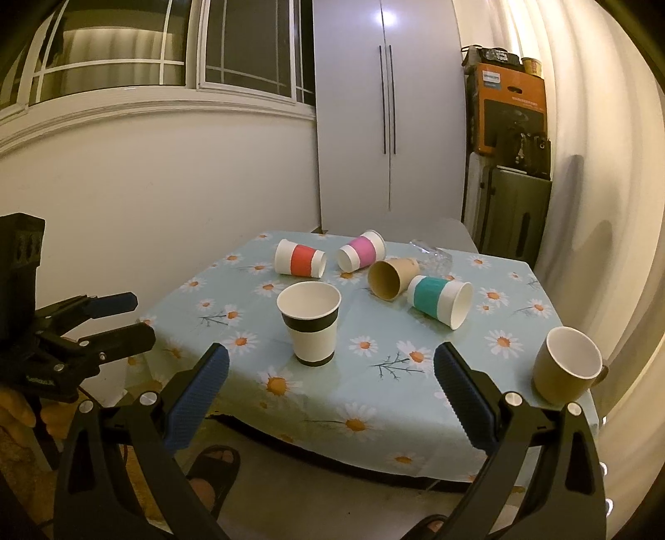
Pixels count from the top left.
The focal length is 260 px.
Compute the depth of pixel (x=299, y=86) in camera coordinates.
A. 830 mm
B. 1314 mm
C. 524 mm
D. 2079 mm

B

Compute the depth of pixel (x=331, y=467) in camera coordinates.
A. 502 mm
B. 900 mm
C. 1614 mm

A

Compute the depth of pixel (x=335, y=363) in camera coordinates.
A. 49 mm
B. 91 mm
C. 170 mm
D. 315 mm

D

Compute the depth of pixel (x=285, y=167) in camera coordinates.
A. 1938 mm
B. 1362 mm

B

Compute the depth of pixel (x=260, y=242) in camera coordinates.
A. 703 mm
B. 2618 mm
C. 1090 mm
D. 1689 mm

A

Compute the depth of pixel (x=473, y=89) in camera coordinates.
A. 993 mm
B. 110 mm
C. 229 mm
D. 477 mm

A

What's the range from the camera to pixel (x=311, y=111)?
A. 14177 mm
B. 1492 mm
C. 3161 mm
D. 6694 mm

B

